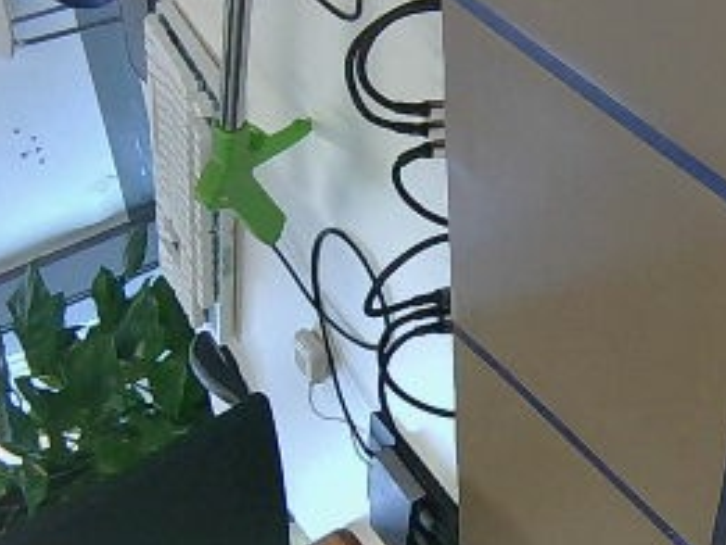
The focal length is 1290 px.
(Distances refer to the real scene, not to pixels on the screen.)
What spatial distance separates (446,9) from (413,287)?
1.091ft

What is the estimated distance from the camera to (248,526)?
1098 millimetres

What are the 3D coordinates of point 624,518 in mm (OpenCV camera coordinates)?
(149, 141, 724)

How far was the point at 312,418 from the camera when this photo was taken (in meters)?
1.41

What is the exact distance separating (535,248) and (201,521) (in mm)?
481

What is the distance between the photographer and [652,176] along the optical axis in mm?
567

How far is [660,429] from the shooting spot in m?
0.65

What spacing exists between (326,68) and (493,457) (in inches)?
13.25

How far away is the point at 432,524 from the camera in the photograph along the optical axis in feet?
3.87

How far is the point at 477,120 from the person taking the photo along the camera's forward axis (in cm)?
68.5

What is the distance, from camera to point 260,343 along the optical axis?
1.47 meters

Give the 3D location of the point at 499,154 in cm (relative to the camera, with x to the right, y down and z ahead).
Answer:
(7.1, -6.2, 67.8)

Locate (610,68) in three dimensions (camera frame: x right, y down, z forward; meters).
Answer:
(0.108, -0.090, 0.563)

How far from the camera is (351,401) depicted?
1.28m

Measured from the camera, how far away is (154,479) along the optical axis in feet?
3.27
